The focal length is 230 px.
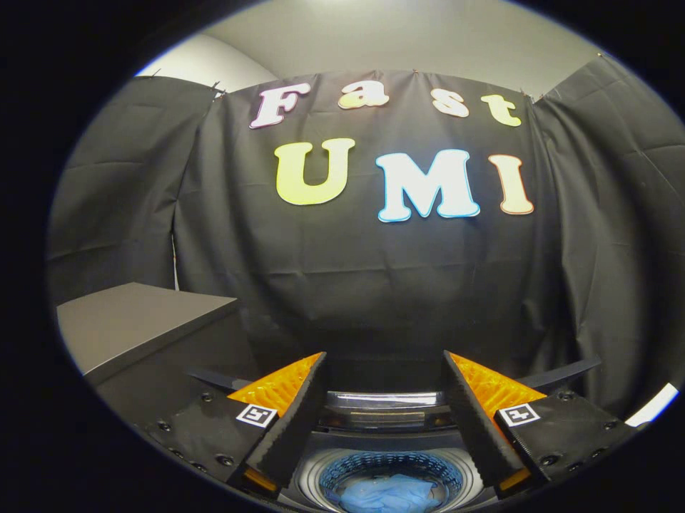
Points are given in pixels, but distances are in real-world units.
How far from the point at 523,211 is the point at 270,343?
1204 mm

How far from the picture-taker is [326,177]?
33.75 inches

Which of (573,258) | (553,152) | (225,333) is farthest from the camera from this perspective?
(553,152)

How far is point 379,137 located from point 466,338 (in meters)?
0.972

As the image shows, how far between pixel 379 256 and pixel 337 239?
0.170 meters

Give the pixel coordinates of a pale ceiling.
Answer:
(398,35)

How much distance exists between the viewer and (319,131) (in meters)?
0.876

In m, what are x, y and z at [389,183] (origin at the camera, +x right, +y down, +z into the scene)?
(0.162, -0.306, 0.798)

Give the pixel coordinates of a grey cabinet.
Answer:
(141,320)

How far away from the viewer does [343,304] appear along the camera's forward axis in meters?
0.824

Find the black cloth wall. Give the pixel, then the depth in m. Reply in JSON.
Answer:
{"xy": [384, 285], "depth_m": 0.796}

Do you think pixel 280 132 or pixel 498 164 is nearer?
pixel 498 164

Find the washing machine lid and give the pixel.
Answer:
(384,400)

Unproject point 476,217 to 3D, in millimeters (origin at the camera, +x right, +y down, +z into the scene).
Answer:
(479, -171, 741)

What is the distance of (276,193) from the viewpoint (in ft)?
2.902

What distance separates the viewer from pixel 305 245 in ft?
2.822

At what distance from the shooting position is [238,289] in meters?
0.892

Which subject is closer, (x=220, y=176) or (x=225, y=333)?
(x=225, y=333)

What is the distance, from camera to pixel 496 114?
746 mm

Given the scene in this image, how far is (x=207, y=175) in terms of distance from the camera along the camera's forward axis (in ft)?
2.859

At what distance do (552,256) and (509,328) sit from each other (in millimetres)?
386

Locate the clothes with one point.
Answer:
(389, 493)
